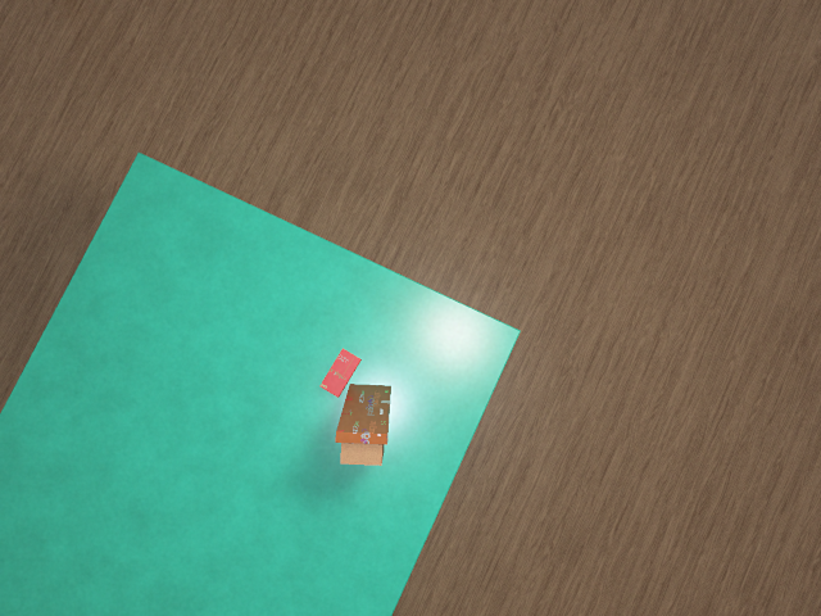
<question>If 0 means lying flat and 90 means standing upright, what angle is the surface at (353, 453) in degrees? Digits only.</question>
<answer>0</answer>
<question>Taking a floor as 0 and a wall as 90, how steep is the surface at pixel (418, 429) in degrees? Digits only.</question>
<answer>0</answer>
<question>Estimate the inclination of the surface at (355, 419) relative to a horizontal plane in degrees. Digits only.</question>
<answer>75</answer>
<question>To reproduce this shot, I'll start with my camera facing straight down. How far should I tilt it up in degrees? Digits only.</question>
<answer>6</answer>
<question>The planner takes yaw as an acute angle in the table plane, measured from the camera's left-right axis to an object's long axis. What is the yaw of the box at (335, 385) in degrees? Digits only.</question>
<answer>59</answer>
